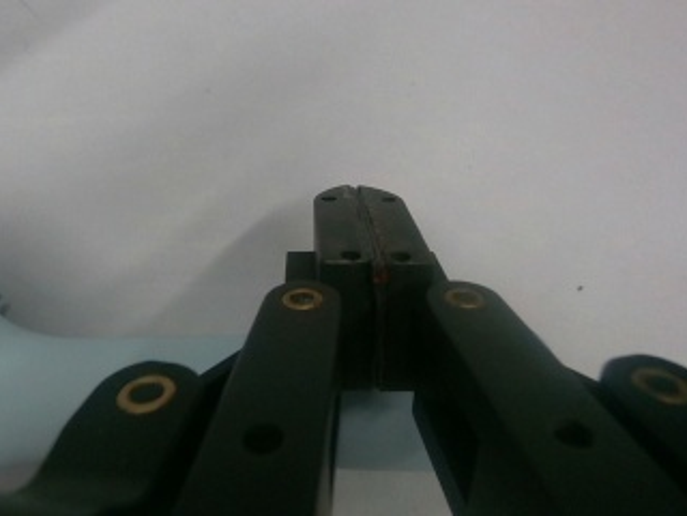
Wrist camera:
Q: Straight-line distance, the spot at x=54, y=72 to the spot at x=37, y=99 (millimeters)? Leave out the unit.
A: 9
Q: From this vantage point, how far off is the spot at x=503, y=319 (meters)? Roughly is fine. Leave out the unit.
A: 0.07
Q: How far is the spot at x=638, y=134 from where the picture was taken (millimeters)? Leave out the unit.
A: 144
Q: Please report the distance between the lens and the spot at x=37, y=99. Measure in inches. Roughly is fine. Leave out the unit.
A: 4
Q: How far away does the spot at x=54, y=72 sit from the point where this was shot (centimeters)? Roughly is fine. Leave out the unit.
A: 12
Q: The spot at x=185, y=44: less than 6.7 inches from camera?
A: yes
